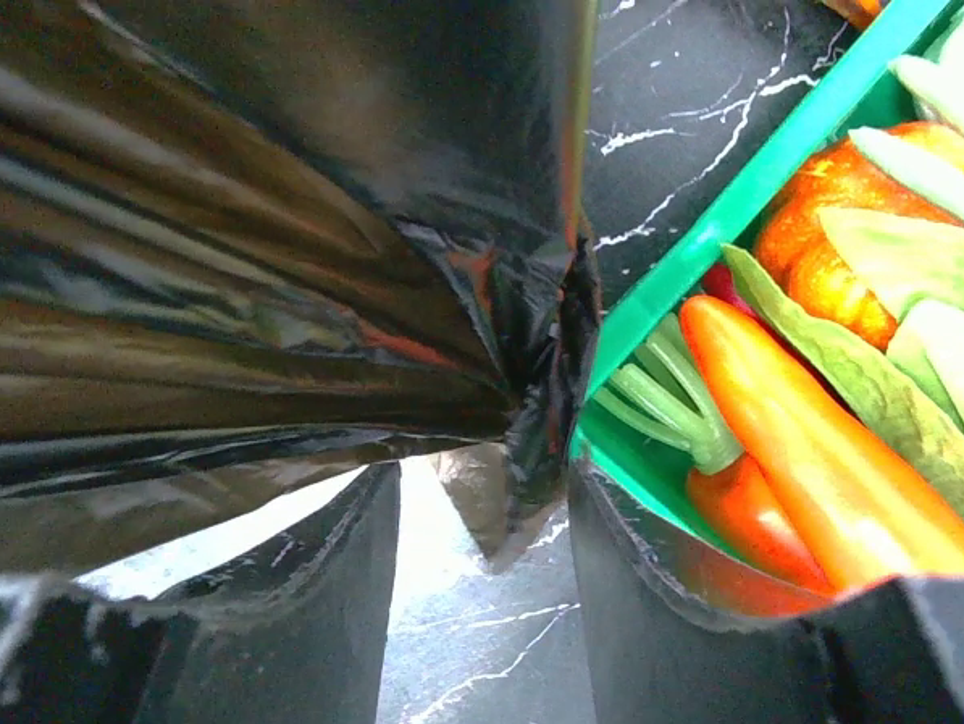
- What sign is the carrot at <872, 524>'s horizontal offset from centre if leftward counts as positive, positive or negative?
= negative
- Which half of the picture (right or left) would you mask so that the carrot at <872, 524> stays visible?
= left
